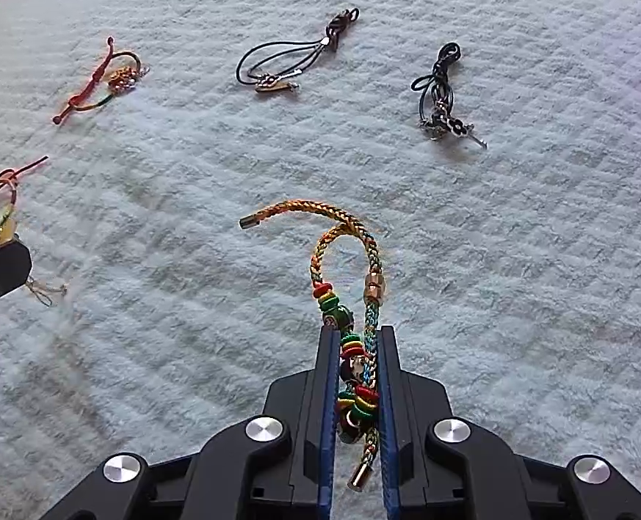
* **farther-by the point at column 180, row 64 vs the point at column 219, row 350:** 5 in
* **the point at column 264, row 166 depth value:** 9 in
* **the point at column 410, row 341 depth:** 7 in
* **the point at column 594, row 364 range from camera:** 6 in
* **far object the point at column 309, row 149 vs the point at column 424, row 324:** The point at column 309, row 149
